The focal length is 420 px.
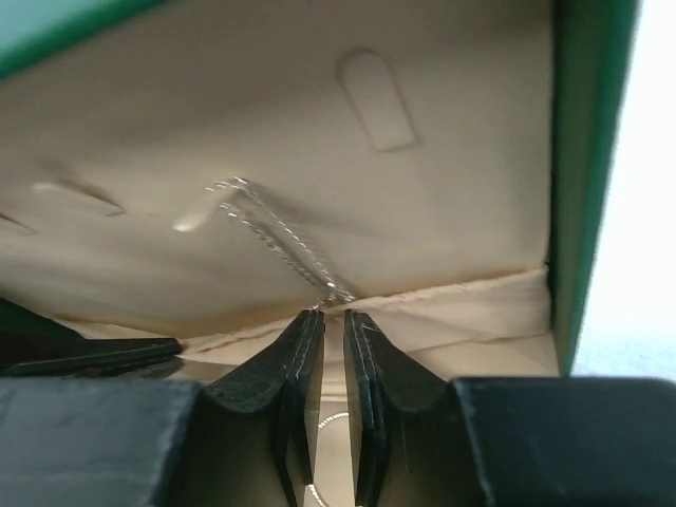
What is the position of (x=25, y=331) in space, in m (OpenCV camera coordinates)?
(-0.116, 0.030, 0.154)

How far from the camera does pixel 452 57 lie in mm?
72

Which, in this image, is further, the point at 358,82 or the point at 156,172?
the point at 156,172

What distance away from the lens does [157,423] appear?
0.100 ft

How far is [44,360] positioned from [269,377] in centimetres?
11.3

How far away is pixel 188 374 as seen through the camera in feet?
0.614

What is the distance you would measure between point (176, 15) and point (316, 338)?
85 millimetres

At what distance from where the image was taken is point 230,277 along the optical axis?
0.471 feet

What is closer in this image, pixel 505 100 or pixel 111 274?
pixel 505 100

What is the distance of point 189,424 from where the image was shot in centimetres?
3.1

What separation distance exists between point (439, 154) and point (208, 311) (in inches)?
4.63

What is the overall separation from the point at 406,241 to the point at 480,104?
0.154 feet

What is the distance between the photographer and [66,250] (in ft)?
0.454

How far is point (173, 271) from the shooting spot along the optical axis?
14.4 centimetres

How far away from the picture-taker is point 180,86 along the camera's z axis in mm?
79

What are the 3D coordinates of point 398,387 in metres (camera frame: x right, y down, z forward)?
(0.012, 0.025, 0.077)

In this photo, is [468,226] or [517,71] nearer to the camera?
[517,71]
